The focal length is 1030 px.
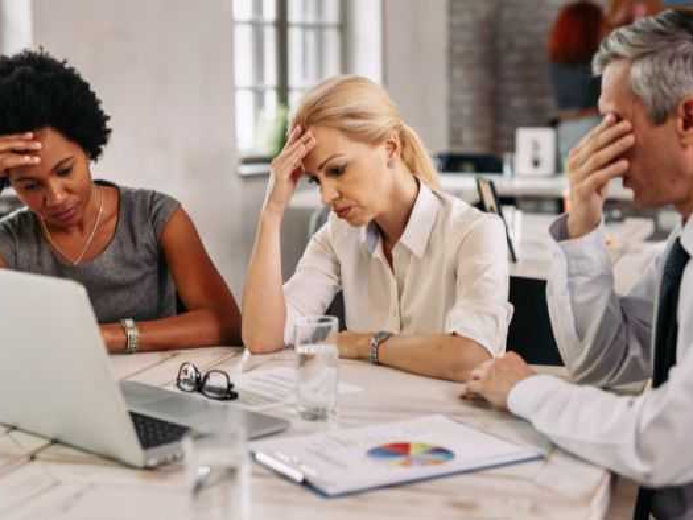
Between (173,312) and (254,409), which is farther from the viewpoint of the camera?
(173,312)

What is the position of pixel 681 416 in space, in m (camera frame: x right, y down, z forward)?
(0.41, 0.19, 1.26)

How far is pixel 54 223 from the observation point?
2288 millimetres

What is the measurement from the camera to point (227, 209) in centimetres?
521

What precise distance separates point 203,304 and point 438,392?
0.73 metres

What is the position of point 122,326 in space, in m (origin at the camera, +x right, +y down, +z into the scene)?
(-0.44, 0.13, 2.02)

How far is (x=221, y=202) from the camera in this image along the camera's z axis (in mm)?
5163

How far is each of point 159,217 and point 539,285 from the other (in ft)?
2.90

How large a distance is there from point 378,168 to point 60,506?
114 cm

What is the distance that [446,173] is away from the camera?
590cm

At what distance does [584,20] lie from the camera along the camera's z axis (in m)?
6.86

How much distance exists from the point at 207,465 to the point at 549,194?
4.18m

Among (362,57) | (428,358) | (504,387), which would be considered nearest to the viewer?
(504,387)

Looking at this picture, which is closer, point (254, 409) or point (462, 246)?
point (254, 409)

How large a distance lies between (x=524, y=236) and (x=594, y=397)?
2.36 metres

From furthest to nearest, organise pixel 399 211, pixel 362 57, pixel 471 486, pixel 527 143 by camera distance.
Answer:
pixel 362 57
pixel 527 143
pixel 399 211
pixel 471 486

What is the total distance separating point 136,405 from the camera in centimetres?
158

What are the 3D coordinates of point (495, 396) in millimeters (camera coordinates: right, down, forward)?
(222, 203, 1530)

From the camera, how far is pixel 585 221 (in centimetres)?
173

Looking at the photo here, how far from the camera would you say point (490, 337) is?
6.21 feet

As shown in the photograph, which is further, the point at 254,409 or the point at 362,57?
the point at 362,57

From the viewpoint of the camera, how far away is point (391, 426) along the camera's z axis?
1452 mm

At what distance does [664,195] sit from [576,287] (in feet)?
0.95
